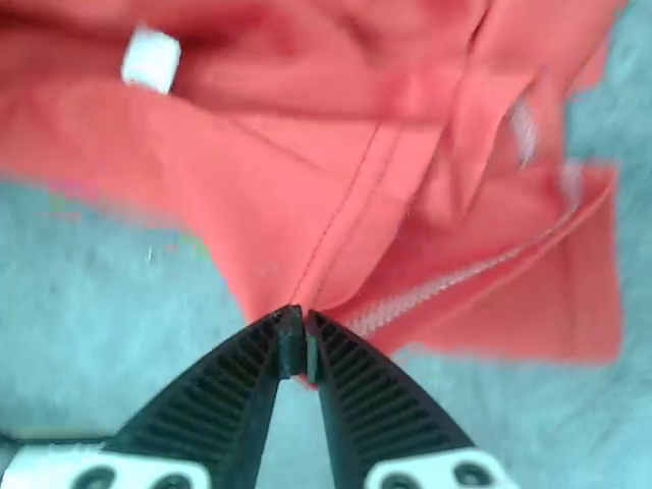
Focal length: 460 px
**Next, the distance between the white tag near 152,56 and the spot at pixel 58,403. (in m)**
around 0.192m

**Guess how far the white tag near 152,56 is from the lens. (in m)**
around 0.154m

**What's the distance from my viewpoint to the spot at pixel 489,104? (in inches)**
around 6.1in

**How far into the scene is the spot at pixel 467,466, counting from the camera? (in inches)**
around 3.0in

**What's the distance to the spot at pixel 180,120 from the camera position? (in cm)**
around 15.6cm

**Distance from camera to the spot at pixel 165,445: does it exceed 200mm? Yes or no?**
no

